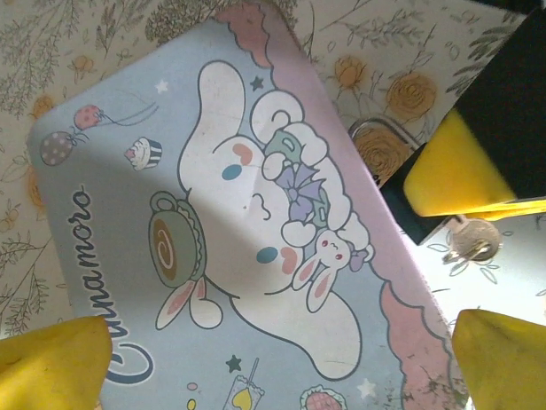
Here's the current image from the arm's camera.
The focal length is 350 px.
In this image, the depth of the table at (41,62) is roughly 26.1cm.
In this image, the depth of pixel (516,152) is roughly 10.0cm.
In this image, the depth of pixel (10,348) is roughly 7.4cm.
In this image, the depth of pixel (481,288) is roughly 17.5cm.
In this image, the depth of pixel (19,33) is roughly 27.0cm.
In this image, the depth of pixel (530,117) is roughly 9.8cm.
